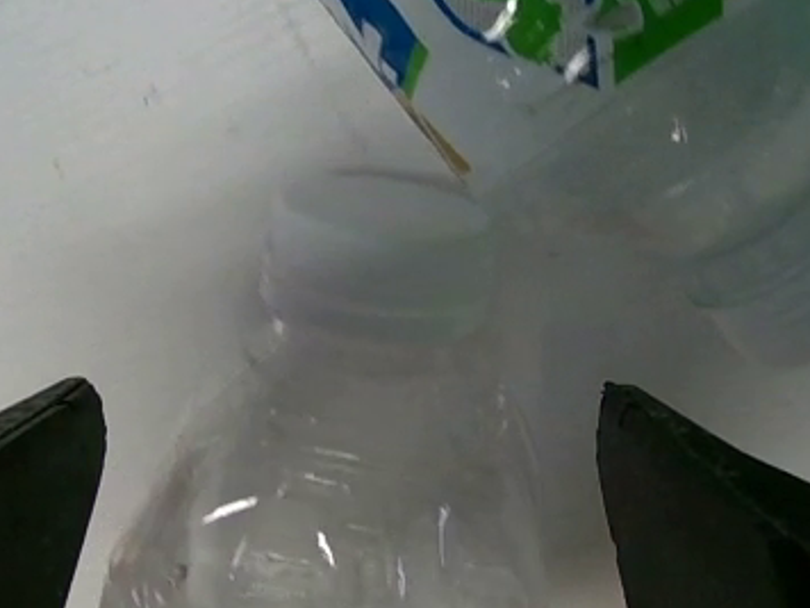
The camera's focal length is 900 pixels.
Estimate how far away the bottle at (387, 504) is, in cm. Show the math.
True size ≈ 10.0 cm
Edges: (149, 504), (531, 504)
Apparent size = 531 - 149 = 382 px
Distance from the camera = focal length * true size / apparent size = 900 * 10.0 / 382 = 23.6 cm
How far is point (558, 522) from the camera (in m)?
0.216
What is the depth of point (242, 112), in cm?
19.2
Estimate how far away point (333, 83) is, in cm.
18.6
